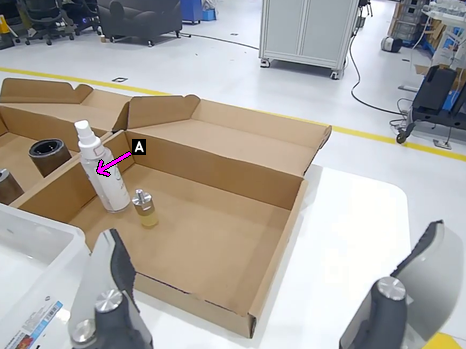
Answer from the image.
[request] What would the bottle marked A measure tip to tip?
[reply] 14 cm
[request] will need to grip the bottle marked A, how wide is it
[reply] 4 cm
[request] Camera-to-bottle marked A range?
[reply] 34 cm
